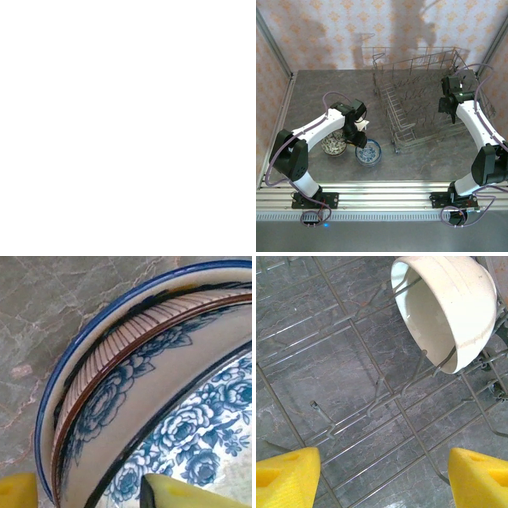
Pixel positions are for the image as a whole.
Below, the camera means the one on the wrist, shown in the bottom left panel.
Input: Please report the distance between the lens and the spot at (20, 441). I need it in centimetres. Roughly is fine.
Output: The camera is 17 cm from the spot at (20, 441).
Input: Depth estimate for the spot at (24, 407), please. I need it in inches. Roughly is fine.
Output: 6 in, roughly.
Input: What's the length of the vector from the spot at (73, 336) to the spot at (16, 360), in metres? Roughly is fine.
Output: Approximately 0.03 m.
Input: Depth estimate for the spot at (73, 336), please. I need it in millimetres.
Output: About 153 mm from the camera.
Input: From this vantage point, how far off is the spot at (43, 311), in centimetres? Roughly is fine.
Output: That's 14 cm.
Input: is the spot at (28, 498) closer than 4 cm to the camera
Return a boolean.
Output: False
